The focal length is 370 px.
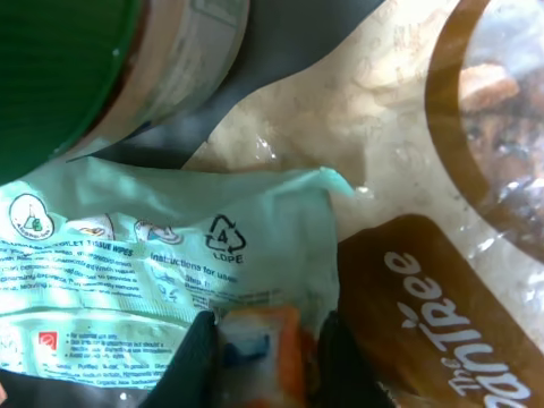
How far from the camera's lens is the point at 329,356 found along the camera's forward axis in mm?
65

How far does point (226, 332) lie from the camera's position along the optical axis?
0.250ft

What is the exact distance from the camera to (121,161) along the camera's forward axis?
11.2 centimetres

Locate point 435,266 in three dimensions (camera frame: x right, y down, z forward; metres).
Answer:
(0.035, 0.014, 0.081)

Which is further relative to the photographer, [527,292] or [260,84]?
[260,84]

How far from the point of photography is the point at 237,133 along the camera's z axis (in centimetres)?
10.0

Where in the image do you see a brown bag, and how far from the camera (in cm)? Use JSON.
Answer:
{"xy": [428, 306], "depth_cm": 8.5}

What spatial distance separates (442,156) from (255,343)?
0.183ft

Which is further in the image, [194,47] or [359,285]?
[359,285]

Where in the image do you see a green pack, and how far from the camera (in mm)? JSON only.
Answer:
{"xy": [111, 272], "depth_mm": 92}

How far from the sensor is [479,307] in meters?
0.080

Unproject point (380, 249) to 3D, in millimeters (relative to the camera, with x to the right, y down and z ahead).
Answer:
(25, 10, 86)

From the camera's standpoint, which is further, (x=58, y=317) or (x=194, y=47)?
(x=58, y=317)

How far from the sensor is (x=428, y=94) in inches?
3.29

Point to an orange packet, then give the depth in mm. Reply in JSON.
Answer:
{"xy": [264, 354], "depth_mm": 70}

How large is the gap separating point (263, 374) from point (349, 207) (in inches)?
1.63

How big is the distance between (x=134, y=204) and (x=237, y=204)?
0.026 metres

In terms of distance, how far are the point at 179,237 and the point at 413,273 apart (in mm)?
54

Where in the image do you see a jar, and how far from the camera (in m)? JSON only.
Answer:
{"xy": [168, 57], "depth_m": 0.057}

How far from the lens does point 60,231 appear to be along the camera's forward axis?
0.087 meters

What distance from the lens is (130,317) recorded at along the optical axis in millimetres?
96
